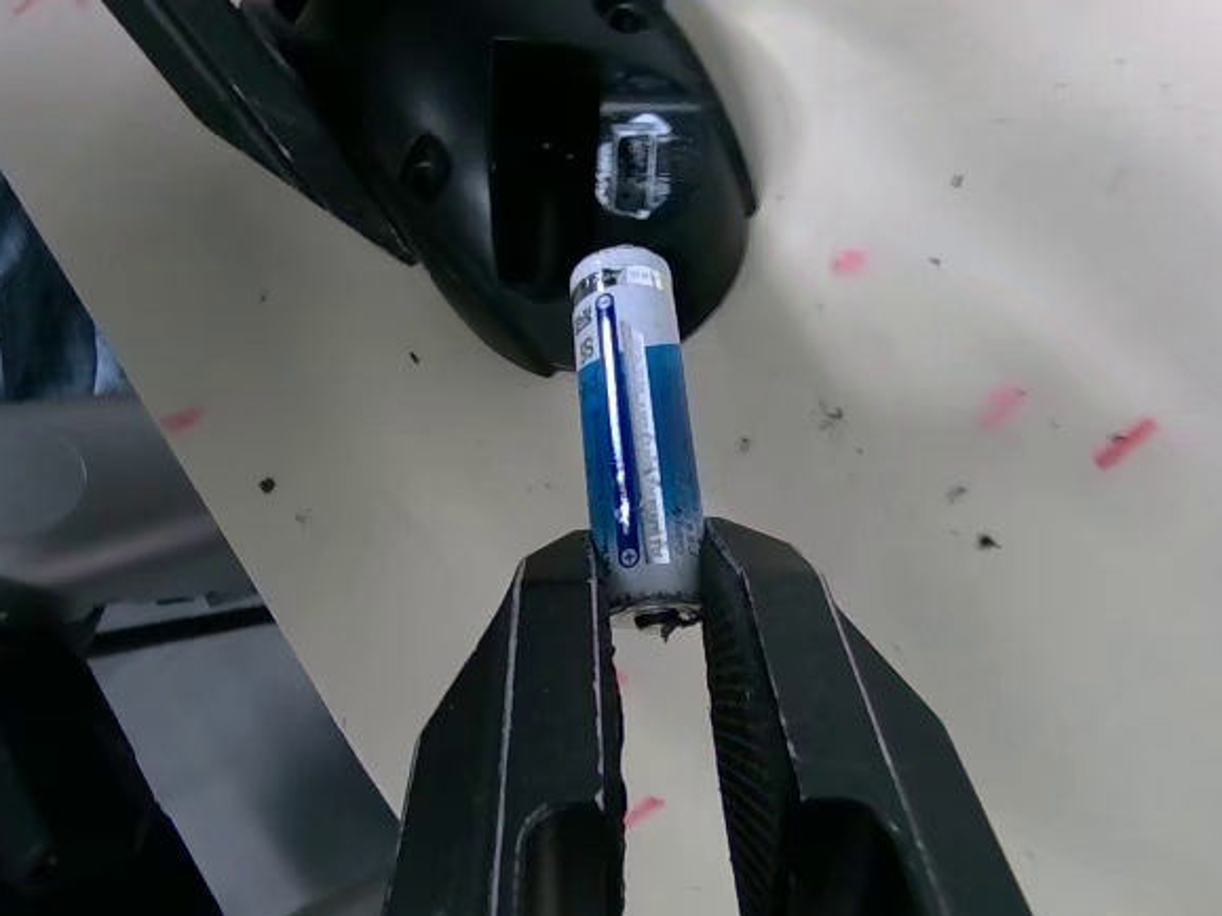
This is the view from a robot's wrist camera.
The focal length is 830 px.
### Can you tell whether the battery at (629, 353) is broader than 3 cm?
nope

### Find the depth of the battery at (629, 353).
roughly 10.6 cm

